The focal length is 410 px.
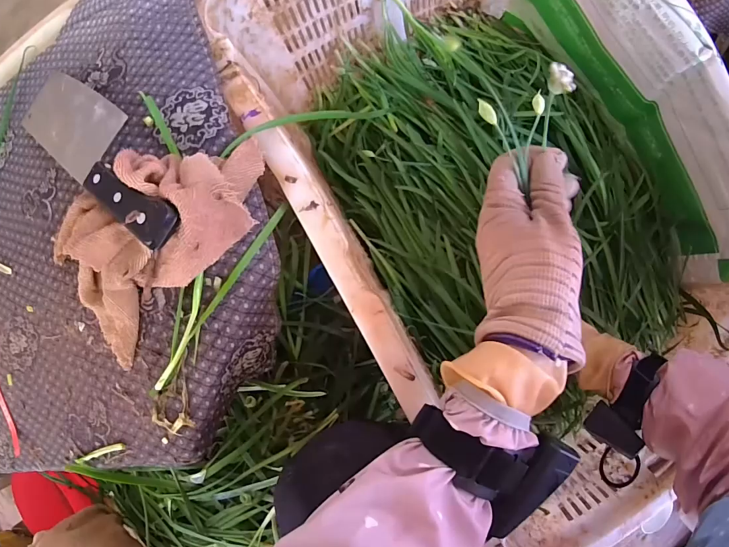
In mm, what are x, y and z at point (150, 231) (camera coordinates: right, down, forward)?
(-134, -27, 231)

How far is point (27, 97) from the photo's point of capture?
0.959ft

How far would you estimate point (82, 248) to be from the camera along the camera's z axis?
0.233 m

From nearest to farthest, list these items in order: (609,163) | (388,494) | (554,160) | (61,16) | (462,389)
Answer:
1. (388,494)
2. (462,389)
3. (554,160)
4. (61,16)
5. (609,163)

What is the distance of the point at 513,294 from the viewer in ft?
0.691

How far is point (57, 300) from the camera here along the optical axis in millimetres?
280

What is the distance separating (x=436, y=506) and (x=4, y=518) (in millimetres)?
1403

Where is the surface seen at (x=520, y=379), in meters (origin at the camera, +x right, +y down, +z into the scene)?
(0.080, 0.052, 0.191)

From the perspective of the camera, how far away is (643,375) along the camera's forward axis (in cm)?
30.1

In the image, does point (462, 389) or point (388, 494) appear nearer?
point (388, 494)

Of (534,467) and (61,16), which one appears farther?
(61,16)

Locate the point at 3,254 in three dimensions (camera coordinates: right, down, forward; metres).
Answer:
(-0.350, -0.021, 0.282)

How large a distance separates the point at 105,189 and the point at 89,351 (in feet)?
0.455

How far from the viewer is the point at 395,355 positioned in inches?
11.09

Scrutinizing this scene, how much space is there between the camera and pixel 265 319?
301 mm

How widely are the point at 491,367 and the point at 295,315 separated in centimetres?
34.0

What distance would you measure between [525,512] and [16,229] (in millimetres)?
480

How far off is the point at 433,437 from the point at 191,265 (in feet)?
0.593

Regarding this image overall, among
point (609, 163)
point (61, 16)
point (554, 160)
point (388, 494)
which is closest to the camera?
point (388, 494)

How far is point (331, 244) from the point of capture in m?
0.288

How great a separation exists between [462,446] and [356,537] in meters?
0.071

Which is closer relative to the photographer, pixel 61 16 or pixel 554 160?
pixel 554 160

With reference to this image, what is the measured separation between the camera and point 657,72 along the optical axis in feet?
1.099
